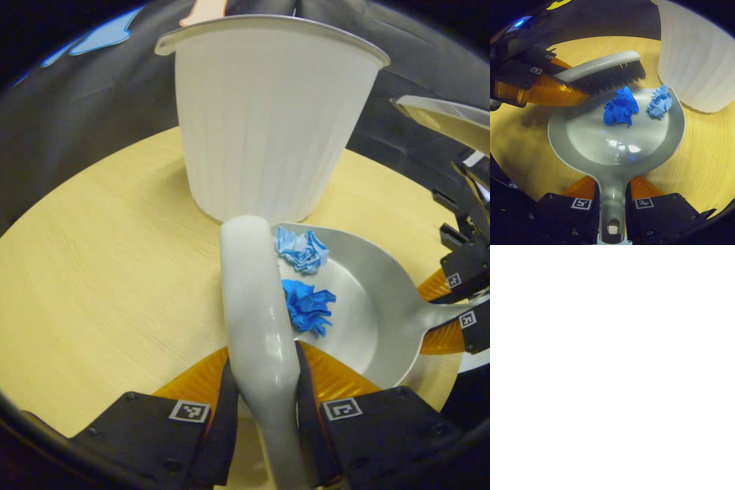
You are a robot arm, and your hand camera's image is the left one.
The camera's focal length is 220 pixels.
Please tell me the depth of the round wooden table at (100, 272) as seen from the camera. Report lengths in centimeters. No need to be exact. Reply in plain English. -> The round wooden table at (100, 272) lies at roughly 22 cm from the camera.
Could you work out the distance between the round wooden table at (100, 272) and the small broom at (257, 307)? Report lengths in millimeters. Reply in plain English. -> Straight-line distance, the round wooden table at (100, 272) to the small broom at (257, 307): 207 mm.
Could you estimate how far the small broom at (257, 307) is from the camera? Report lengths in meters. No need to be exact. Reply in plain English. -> The z-distance from the camera to the small broom at (257, 307) is 0.12 m.
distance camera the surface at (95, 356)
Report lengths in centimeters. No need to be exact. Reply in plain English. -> From where the picture was taken, the surface at (95, 356) is about 16 cm away.
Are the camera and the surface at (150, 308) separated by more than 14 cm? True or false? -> true
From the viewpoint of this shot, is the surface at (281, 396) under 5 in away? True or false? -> true
